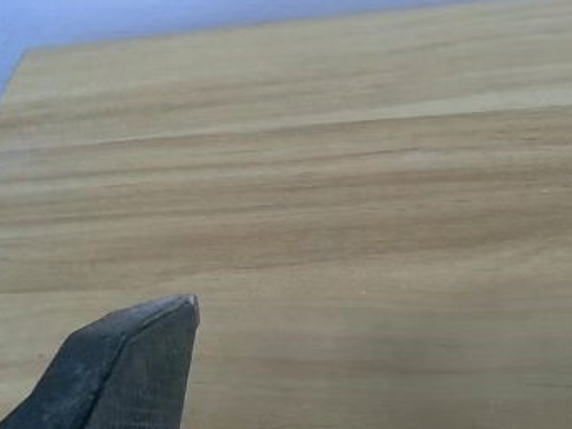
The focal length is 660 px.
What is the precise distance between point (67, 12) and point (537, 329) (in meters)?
0.223

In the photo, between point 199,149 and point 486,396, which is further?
point 199,149

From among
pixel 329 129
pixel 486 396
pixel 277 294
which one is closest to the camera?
pixel 486 396

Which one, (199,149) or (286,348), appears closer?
(286,348)

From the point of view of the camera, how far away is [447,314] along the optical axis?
0.526 ft

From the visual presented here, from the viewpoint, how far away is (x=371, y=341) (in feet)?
0.525

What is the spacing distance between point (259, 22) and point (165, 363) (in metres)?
0.204

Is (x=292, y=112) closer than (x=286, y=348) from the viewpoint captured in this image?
No

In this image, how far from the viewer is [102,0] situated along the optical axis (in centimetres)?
27.4

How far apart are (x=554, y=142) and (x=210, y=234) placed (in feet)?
0.348

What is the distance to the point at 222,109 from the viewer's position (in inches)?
9.41

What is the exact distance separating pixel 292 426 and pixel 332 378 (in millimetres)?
15

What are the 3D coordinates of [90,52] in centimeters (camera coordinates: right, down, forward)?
(-8.0, -6.6, 28.8)

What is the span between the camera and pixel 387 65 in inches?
9.22

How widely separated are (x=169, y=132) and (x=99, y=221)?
0.138ft

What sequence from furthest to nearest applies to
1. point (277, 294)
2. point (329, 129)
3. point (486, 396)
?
point (329, 129) > point (277, 294) > point (486, 396)

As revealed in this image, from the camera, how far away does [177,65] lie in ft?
0.874

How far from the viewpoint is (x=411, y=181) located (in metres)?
0.194

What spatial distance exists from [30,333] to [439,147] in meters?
0.129

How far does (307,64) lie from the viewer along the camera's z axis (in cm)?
24.5

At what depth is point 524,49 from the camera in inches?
8.76

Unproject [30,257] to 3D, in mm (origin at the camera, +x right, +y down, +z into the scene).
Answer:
(-77, 13, 209)

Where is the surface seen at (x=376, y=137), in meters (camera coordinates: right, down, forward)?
(0.029, -0.024, 0.211)
